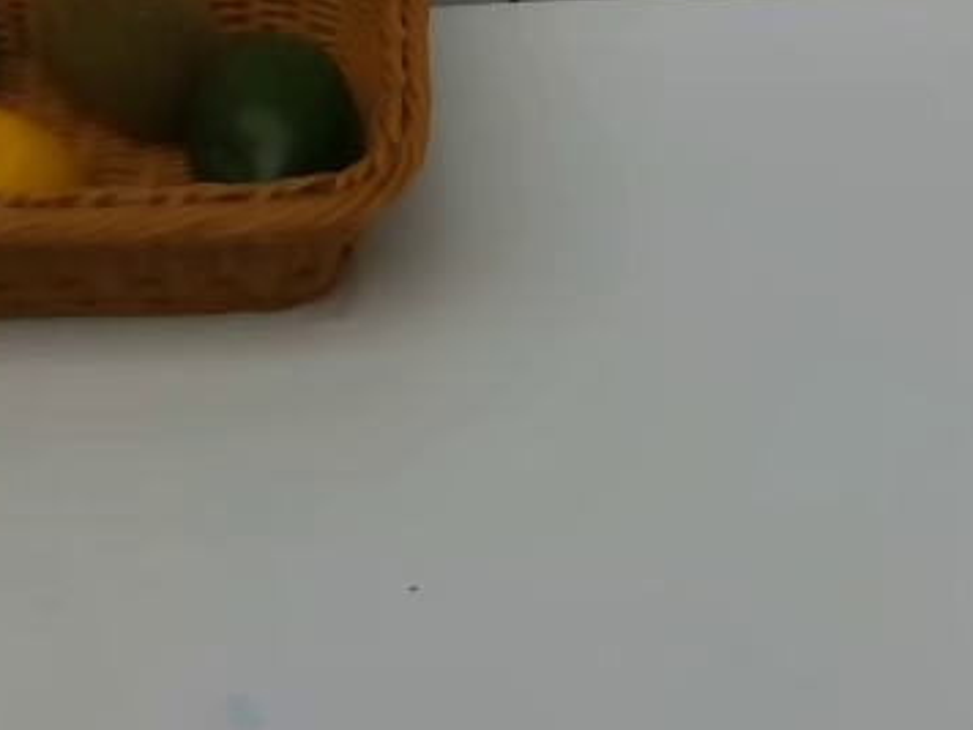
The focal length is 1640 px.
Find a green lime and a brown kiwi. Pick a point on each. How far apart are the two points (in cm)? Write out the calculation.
Green lime: pixel (274, 105), depth ≈ 49.8 cm
Brown kiwi: pixel (121, 31), depth ≈ 54.8 cm
Difference across the image ≈ 6.6 cm
Depth difference = 54.8 - 49.8 = 5.0 cm
Total distance = sqrt(difference across the image^2 + depth difference^2) = sqrt(6.6^2 + 5.0^2) = 8.3 cm
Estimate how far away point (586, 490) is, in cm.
46.0
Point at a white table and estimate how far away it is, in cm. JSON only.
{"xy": [763, 457], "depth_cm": 46.7}
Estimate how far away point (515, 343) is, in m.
0.50
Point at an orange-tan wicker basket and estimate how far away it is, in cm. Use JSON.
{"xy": [394, 75], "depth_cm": 49.6}
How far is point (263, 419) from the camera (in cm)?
48.5
